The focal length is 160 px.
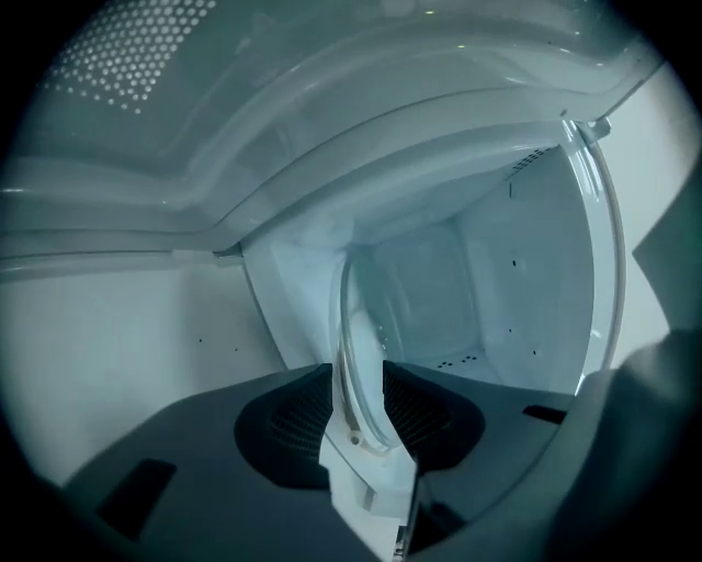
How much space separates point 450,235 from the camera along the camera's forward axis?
285 mm

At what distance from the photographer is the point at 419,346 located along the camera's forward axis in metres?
0.311

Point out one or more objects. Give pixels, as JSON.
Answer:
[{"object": "turntable plate", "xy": [362, 330]}]

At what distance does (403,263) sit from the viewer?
0.304m
